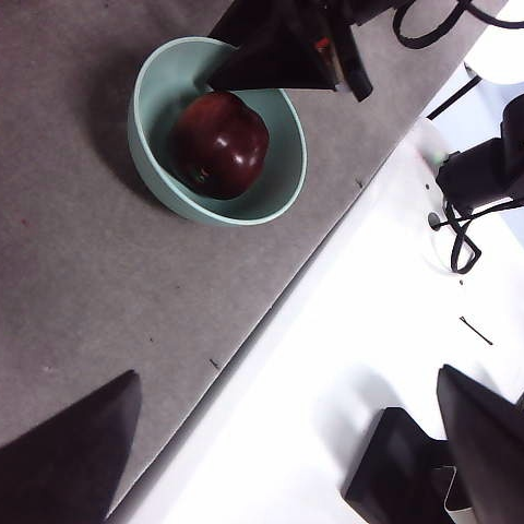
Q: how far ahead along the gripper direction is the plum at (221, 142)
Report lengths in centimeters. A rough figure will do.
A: 21 centimeters
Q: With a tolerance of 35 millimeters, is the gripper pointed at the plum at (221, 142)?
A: no
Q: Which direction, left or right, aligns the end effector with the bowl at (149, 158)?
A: left
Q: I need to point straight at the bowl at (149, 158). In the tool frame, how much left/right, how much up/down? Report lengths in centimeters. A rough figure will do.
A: 8 centimeters left, 3 centimeters up
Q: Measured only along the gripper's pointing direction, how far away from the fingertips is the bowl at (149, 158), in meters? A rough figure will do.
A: 0.17 meters
